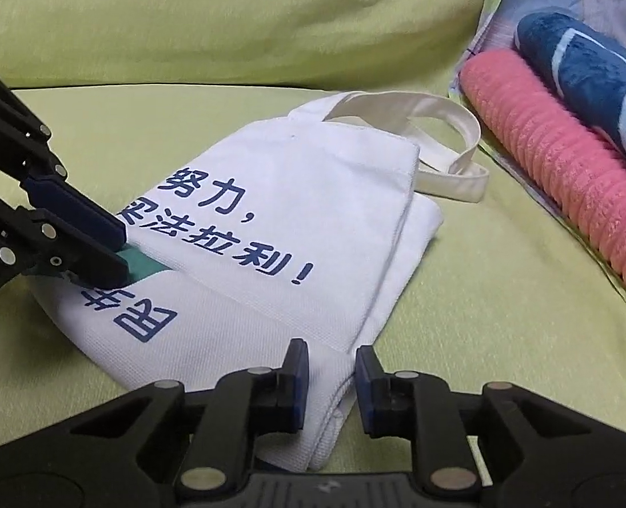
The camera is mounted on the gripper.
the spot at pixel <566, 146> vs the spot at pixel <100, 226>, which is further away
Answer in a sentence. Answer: Between the spot at pixel <566, 146> and the spot at pixel <100, 226>, the one lying at greater depth is the spot at pixel <566, 146>.
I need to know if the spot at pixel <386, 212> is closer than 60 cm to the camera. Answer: Yes
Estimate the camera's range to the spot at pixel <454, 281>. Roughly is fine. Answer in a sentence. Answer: The spot at pixel <454, 281> lies at roughly 26 cm from the camera.
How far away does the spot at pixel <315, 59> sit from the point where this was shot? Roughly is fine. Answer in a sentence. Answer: The spot at pixel <315, 59> appears at a camera distance of 56 cm.
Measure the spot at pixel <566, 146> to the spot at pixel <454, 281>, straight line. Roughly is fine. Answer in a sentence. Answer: The spot at pixel <566, 146> and the spot at pixel <454, 281> sit about 22 cm from each other.
